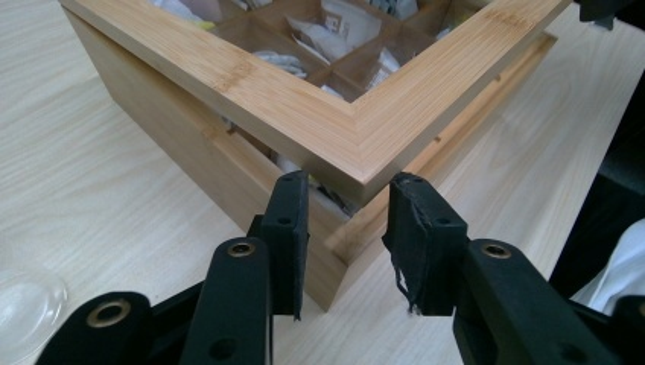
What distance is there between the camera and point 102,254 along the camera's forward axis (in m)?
0.19

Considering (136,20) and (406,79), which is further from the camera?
(136,20)

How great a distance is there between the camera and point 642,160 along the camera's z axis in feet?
3.05

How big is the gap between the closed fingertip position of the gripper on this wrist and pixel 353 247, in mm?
21

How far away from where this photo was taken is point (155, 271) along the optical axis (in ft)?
0.61

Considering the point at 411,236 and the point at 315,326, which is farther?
the point at 315,326

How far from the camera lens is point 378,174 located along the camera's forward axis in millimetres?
88

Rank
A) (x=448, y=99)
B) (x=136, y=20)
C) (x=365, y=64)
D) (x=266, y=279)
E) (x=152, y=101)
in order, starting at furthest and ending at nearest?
1. (x=365, y=64)
2. (x=152, y=101)
3. (x=136, y=20)
4. (x=448, y=99)
5. (x=266, y=279)

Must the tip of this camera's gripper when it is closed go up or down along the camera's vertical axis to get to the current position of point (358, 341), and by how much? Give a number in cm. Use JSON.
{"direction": "down", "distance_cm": 7.7}

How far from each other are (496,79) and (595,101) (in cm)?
20.1

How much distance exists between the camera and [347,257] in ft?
0.41

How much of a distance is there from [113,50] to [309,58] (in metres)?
0.11

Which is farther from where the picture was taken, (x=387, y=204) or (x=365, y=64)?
(x=365, y=64)

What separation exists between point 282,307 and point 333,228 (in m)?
0.06

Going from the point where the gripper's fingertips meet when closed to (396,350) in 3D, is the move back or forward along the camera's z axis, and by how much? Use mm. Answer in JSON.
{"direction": "forward", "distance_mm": 61}

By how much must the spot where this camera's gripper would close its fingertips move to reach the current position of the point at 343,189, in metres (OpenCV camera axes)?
(-0.004, -0.006, -0.019)

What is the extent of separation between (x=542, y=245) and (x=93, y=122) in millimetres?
328

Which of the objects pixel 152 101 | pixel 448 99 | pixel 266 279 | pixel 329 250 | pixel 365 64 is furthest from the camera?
pixel 365 64

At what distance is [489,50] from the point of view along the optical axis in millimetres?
137

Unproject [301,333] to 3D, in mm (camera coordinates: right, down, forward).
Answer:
(-11, 80, 175)

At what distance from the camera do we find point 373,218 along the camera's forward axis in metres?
0.13

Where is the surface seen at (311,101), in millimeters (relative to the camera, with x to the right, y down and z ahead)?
(-4, -25, 103)

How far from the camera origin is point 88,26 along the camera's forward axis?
190mm

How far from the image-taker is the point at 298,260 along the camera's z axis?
75mm

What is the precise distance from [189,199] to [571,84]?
14.34 inches

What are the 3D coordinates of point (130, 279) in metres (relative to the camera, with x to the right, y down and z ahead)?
(-0.107, 0.054, 0.183)

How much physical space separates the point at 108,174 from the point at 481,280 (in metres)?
0.23
